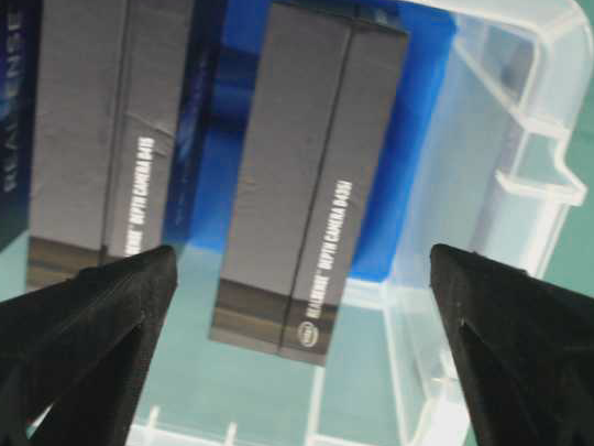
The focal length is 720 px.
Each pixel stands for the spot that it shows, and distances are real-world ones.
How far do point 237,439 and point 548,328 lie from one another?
205mm

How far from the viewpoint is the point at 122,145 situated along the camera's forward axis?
281mm

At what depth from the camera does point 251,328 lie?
0.997 feet

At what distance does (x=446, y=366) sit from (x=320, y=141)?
0.096m

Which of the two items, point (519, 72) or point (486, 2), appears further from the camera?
point (519, 72)

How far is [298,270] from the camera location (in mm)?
293

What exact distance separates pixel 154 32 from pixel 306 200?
85 mm

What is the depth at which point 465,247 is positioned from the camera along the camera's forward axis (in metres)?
0.266

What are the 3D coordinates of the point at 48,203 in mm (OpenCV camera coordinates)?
(-101, -8, 291)

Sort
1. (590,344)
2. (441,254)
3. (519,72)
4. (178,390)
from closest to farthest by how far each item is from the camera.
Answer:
(590,344)
(441,254)
(519,72)
(178,390)

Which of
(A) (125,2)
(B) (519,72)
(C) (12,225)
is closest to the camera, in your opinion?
(B) (519,72)

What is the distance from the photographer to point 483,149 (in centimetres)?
26.3

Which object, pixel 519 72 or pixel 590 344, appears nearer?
pixel 590 344

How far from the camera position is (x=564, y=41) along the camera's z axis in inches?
8.16

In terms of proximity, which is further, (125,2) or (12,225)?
(12,225)

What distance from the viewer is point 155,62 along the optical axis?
0.881ft

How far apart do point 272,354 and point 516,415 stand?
0.194 m

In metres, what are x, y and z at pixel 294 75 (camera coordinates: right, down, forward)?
(-0.001, -0.055, 0.266)

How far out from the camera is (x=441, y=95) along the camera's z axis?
1.119 ft

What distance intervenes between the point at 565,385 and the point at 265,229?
20.0 cm

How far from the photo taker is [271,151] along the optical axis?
0.909ft

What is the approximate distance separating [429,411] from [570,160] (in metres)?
0.186

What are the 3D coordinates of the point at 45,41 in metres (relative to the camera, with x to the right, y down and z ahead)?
(-0.094, -0.068, 0.268)
